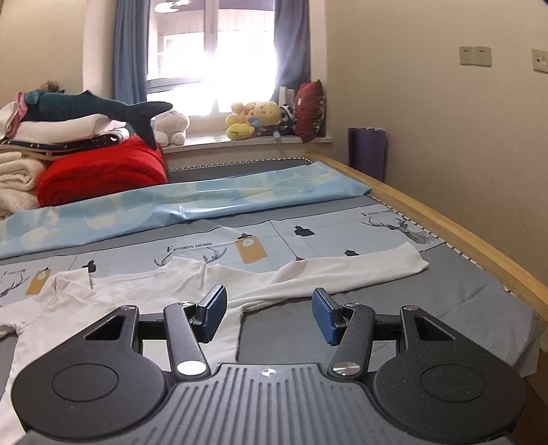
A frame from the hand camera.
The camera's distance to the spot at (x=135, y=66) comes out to 1554 millimeters.
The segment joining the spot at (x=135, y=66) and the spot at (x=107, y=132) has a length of 1100 millimeters.
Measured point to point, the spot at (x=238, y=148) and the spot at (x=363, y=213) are 923 millimeters apart.
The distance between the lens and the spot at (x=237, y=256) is 648 millimeters.
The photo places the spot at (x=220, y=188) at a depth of 1040 millimeters.
